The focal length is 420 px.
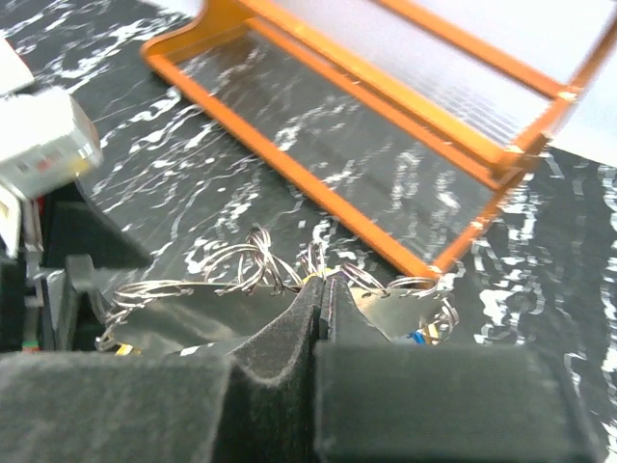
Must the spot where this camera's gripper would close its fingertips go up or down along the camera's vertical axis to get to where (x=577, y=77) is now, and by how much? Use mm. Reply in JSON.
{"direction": "up", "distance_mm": 146}

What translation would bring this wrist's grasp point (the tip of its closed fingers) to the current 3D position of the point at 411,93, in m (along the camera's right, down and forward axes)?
(0.083, -0.139, 0.206)

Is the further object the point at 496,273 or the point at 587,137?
the point at 587,137

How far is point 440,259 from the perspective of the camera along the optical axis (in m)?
0.40

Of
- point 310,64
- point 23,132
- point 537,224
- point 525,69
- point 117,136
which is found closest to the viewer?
point 23,132

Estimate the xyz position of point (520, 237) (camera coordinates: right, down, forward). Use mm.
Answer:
(249, 7, 469)

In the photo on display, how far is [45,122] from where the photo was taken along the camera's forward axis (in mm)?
196

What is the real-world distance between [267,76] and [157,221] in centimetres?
28.3

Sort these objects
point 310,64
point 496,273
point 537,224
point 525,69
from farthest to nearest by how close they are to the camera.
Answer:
point 310,64, point 537,224, point 496,273, point 525,69

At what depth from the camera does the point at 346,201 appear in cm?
48.6

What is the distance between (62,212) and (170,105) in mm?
319

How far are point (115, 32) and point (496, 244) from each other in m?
0.63

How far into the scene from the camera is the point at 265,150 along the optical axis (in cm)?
49.6

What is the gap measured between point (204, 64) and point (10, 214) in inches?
18.97

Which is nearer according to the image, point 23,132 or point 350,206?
point 23,132

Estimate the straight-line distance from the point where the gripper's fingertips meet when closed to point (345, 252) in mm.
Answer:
300

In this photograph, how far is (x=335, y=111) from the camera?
57.7 cm

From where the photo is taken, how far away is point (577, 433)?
0.03 meters

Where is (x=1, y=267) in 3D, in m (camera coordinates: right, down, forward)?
(-0.153, 0.018, 0.222)

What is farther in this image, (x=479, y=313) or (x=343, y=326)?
(x=479, y=313)

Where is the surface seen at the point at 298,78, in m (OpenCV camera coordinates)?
(-0.013, -0.222, 0.614)

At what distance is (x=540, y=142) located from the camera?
32.4cm

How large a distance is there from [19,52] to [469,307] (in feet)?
2.23

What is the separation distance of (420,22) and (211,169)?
0.28m

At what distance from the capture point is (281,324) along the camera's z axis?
98 mm

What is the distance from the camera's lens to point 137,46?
0.64m

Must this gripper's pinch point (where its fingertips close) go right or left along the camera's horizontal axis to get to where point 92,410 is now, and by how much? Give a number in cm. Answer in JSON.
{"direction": "left", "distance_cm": 2.2}
